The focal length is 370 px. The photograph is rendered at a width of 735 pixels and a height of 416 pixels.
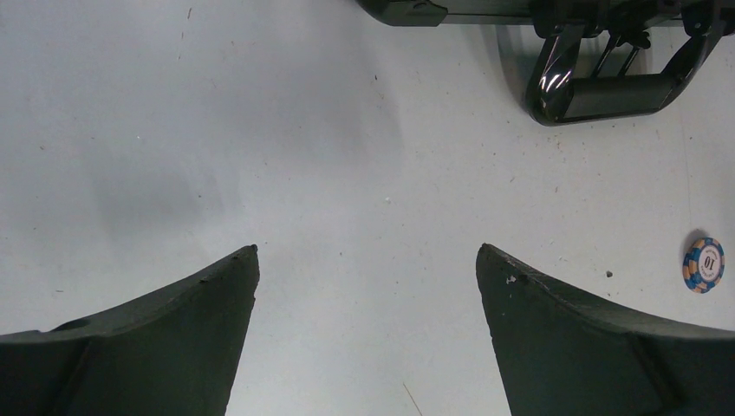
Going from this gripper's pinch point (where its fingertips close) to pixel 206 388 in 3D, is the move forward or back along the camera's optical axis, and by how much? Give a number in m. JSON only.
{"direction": "back", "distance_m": 0.047}

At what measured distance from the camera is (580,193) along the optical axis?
0.245 meters

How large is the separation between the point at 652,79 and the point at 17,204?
1.109 ft

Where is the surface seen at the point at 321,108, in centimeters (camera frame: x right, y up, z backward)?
(-2.4, 4.9, -18.2)

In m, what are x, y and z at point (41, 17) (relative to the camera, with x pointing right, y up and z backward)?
(-0.127, 0.073, -0.142)

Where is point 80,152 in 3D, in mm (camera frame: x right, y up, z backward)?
(-116, 22, -147)

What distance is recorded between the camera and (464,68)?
0.693 ft

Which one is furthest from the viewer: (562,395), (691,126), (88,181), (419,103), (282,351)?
(691,126)

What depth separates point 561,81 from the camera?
201 millimetres

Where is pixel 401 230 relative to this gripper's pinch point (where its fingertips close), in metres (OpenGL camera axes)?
(0.018, 0.007, -0.049)

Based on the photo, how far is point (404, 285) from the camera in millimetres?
199

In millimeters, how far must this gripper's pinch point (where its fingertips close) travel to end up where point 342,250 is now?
39

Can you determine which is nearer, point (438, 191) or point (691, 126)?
point (438, 191)

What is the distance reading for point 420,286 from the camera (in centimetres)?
20.2

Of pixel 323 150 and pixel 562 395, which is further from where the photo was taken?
pixel 323 150

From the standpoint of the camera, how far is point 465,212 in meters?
0.213

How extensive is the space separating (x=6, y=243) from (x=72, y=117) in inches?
2.10

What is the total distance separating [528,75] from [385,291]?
157 mm

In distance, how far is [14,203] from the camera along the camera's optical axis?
0.459 feet

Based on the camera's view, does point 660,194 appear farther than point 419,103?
Yes

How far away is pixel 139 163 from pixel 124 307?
0.087 metres

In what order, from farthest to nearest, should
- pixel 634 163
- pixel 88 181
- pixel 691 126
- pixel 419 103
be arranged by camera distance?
pixel 691 126
pixel 634 163
pixel 419 103
pixel 88 181

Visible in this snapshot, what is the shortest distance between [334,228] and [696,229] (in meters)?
0.294

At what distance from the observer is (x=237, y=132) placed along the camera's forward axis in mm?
168

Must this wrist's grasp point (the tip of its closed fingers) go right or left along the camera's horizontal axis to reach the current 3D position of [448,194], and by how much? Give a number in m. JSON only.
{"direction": "right", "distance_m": 0.045}

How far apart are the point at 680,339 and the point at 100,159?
185mm

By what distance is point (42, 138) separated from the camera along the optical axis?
143mm
